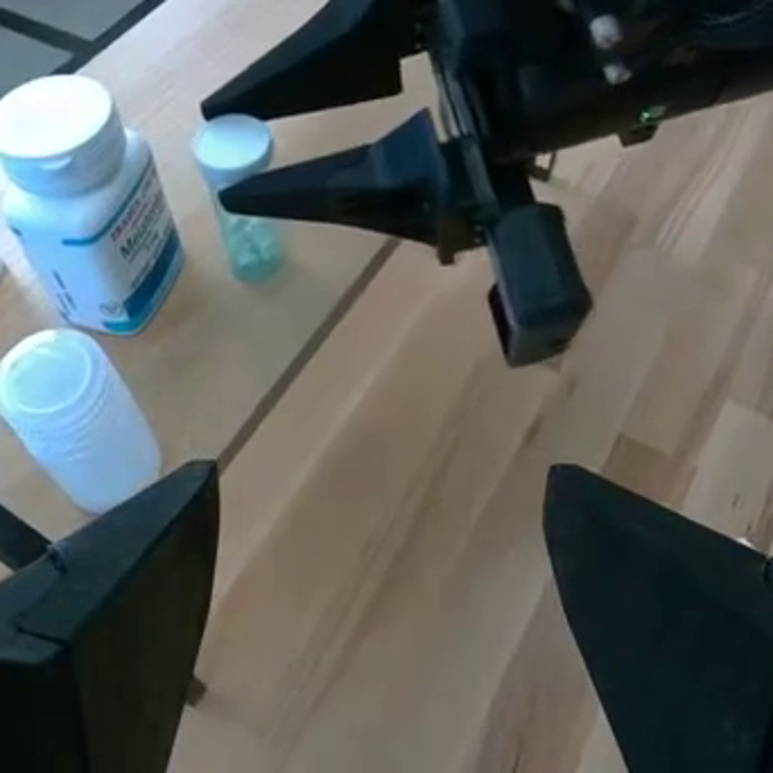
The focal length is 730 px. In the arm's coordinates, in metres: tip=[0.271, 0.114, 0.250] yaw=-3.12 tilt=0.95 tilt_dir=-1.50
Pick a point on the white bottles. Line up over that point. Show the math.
White bottles: pixel (66, 195)
Where the gripper would land: (396, 748)
Offset right in the image ≈ -0.096 m
Offset up in the image ≈ 0.126 m
Image right, in the arm's axes = (cos(yaw), sin(yaw)) = (cos(-3.12), sin(-3.12)) = (-1.000, -0.022)
Image up, in the arm's axes = (-sin(yaw), cos(yaw)) = (0.022, -1.000)
Move = offset right · image right + offset up · image up = -0.096 · (-1.000, -0.022) + 0.126 · (0.022, -1.000) = (0.099, -0.124) m
Target = tip + move = (0.271, 0.114) + (0.099, -0.124) = (0.370, -0.010) m
Length of the move = √(0.099² + (-0.124)²) = 0.159 m
Lined up already (within 0.02 m)? 0.159 ≥ 0.02, so no
